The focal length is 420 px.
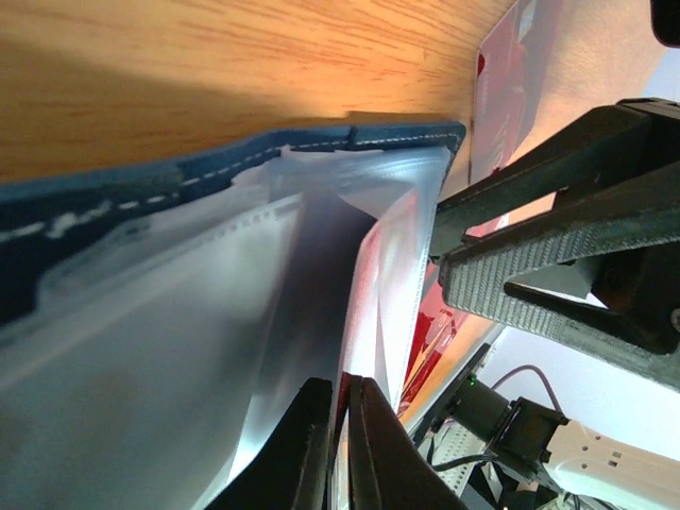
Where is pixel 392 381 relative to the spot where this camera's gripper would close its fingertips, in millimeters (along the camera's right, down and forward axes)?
(20, 13, 55)

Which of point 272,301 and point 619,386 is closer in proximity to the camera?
point 272,301

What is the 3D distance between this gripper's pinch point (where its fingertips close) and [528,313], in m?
0.056

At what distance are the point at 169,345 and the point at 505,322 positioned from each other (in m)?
0.087

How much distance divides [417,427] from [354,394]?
429 mm

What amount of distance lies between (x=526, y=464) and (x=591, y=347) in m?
0.435

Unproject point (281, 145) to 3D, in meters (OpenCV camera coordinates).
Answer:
(-0.009, -0.018, 0.069)

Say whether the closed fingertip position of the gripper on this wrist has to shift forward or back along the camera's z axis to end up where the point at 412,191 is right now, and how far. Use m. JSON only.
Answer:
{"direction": "forward", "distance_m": 0.020}

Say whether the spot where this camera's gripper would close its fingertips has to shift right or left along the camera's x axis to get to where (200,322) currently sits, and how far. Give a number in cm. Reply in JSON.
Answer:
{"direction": "left", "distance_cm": 2.3}

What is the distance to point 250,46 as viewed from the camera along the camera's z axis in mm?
56

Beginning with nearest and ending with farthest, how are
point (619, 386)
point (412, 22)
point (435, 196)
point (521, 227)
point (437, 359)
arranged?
1. point (412, 22)
2. point (521, 227)
3. point (435, 196)
4. point (437, 359)
5. point (619, 386)

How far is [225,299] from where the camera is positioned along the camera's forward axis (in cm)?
7.2

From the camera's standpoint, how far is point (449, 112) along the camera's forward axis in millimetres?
116

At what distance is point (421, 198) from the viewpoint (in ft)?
0.394

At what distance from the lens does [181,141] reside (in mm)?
55

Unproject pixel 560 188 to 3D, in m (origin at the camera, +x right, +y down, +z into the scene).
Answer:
(0.071, -0.020, 0.130)

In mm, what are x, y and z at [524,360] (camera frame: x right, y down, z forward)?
(367, 213, 809)

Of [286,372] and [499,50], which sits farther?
[499,50]

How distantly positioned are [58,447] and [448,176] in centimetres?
12.4

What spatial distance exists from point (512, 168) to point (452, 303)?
4.9cm

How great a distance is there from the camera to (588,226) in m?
0.097

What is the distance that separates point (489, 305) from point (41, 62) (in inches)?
4.12

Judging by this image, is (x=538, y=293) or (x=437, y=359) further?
(x=437, y=359)

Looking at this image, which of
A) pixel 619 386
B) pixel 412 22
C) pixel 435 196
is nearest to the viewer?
pixel 412 22

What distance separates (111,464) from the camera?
0.066 metres

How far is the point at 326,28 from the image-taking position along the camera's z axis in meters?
0.065

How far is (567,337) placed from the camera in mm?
114
